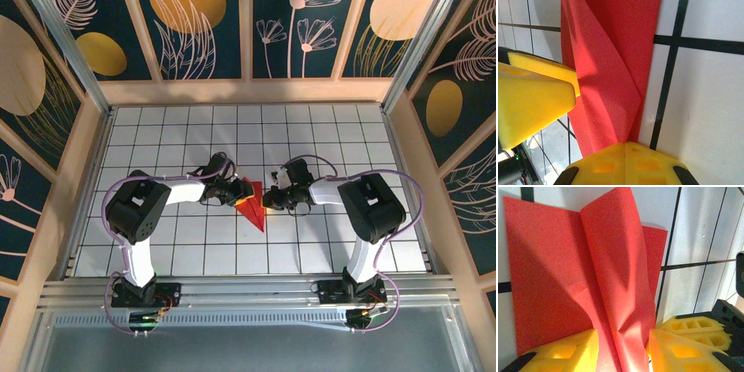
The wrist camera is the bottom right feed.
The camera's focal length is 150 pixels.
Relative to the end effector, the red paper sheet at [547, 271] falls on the left.
